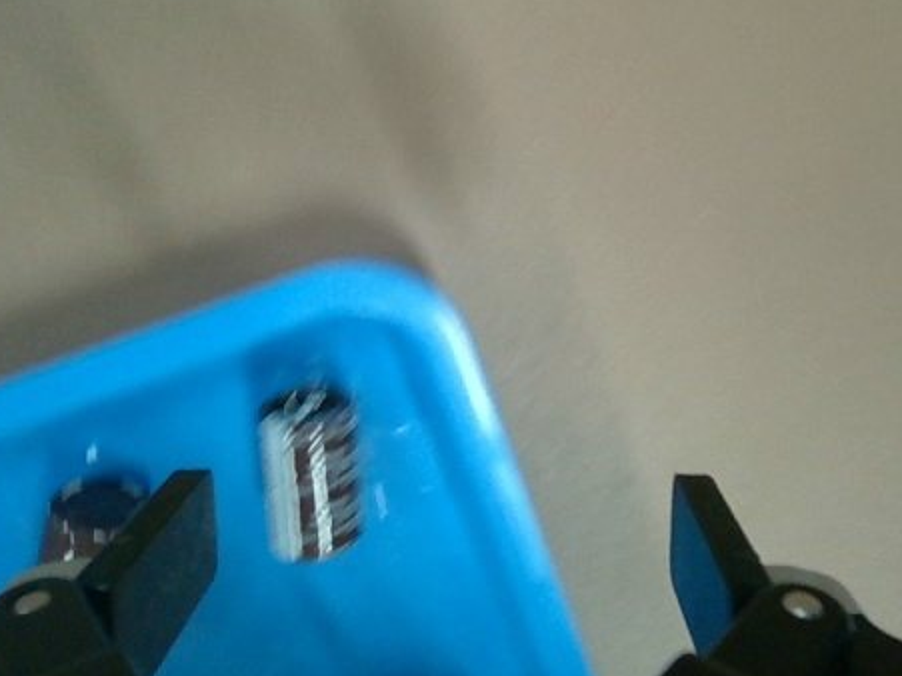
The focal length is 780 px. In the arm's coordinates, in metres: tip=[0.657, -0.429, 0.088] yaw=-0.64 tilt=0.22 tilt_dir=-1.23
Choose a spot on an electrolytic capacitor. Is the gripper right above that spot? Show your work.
Electrolytic capacitor: at (311, 423)
Spot straight below the gripper: (409, 359)
Gap right in the picture ≈ -0.032 m
Gap up in the picture ≈ -0.014 m
Picture right, in the arm's axes = (cos(yaw), sin(yaw)) = (cos(-0.64), sin(-0.64)) = (0.802, -0.597)
Picture up, in the arm's axes = (-sin(yaw), cos(yaw)) = (0.597, 0.802)
Move = gap right * picture right + gap up * picture up = -0.032 * (0.802, -0.597) + (-0.014) * (0.597, 0.802) = (-0.034, 0.008) m
Target = tip + move = (0.657, -0.429) + (-0.034, 0.008) = (0.623, -0.421) m
Length of the move = sqrt((-0.034)^2 + 0.008^2) = 0.035 m
Lined up (within 0.02 m)? 0.035 >= 0.02, so no
